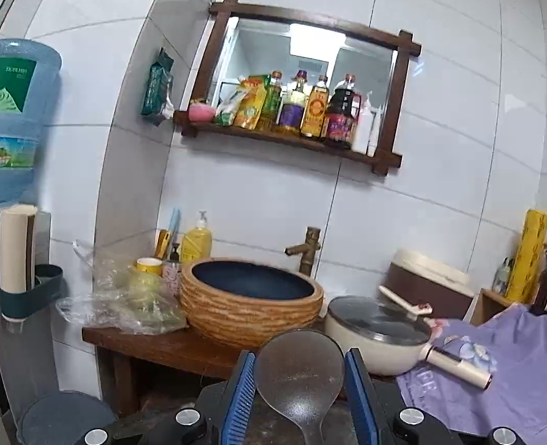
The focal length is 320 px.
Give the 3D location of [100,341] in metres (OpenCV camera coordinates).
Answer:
(-0.431, 0.267, 0.647)

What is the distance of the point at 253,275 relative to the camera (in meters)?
0.978

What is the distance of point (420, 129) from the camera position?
3.399ft

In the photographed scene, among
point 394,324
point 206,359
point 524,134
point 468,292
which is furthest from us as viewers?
point 524,134

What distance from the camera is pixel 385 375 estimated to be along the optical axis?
26.50 inches

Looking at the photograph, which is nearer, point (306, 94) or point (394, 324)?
point (394, 324)

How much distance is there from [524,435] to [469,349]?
0.278 metres

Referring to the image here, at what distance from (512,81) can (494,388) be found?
4.085 ft

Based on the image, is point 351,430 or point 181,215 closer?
point 351,430

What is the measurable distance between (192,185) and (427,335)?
0.878 meters

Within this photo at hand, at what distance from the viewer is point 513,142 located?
1014 millimetres

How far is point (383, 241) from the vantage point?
3.527 ft

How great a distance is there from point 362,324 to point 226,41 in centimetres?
105.4

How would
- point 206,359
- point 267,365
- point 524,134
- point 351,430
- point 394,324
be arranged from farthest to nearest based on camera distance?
point 524,134 > point 394,324 > point 206,359 > point 351,430 > point 267,365

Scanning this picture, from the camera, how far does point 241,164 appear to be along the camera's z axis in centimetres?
107.3

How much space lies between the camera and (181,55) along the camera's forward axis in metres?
0.924

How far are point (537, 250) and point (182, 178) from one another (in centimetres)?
131.5

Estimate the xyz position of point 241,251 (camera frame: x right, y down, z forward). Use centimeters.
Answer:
(-11.2, 10.0, 109.3)

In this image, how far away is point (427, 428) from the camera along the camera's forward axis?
59mm

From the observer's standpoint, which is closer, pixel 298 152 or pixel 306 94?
pixel 306 94

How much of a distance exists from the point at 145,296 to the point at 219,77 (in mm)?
788

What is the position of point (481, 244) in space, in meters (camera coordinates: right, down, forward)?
(0.822, 0.057, 1.059)

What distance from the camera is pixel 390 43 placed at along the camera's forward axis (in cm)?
97.1
